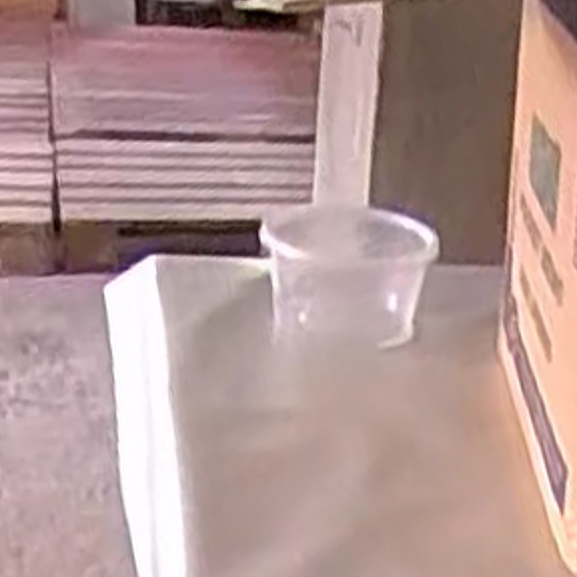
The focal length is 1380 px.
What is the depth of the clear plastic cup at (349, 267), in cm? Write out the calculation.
Edge pixels: (261, 248), (439, 248)
True size ≈ 12.4 cm
Size in pixels = 439 − 261 = 178 px
Depth = focal length × true size ÷ size in pixels = 1380 × 12.4 ÷ 178 = 96.1 cm
